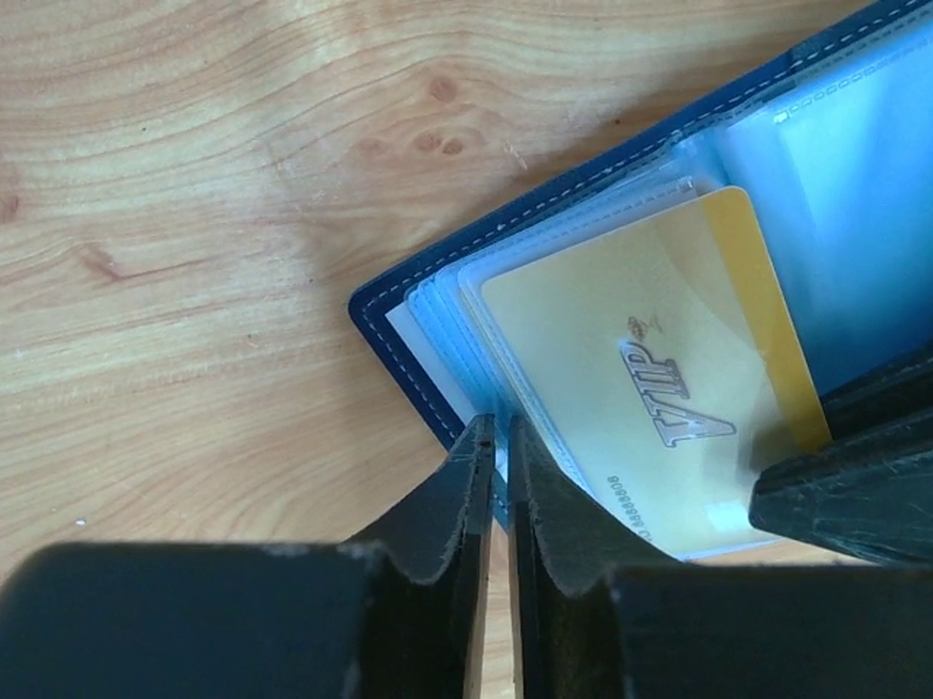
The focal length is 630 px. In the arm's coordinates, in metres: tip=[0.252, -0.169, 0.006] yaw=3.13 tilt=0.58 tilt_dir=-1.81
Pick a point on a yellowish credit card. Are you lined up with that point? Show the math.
Yellowish credit card: pixel (646, 328)
Going straight down, the gripper lands at: (496, 419)
Gap right in the picture ≈ 0.028 m
Gap up in the picture ≈ 0.029 m
Picture right, in the arm's axes = (cos(yaw), sin(yaw)) = (cos(3.13), sin(3.13)) = (-1.000, 0.012)
Picture up, in the arm's axes = (-sin(yaw), cos(yaw)) = (-0.012, -1.000)
Move = gap right × picture right + gap up × picture up = 0.028 × (-1.000, 0.012) + 0.029 × (-0.012, -1.000) = (-0.028, -0.029) m
Goal = tip + move = (0.252, -0.169) + (-0.028, -0.029) = (0.224, -0.198) m
Distance to move = √((-0.028)² + (-0.029)²) = 0.040 m
Lined up (within 0.02 m)? 0.040 ≥ 0.02, so no
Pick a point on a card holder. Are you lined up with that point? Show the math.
Card holder: pixel (913, 139)
Going straight down, the gripper lands at: (496, 419)
Gap right in the picture ≈ 0.076 m
Gap up in the picture ≈ 0.067 m
Picture right, in the arm's axes = (cos(yaw), sin(yaw)) = (cos(3.13), sin(3.13)) = (-1.000, 0.012)
Picture up, in the arm's axes = (-sin(yaw), cos(yaw)) = (-0.012, -1.000)
Move = gap right × picture right + gap up × picture up = 0.076 × (-1.000, 0.012) + 0.067 × (-0.012, -1.000) = (-0.077, -0.066) m
Goal = tip + move = (0.252, -0.169) + (-0.077, -0.066) = (0.175, -0.235) m
Distance to move = √((-0.077)² + (-0.066)²) = 0.101 m
Lined up (within 0.02 m)? 0.101 ≥ 0.02, so no
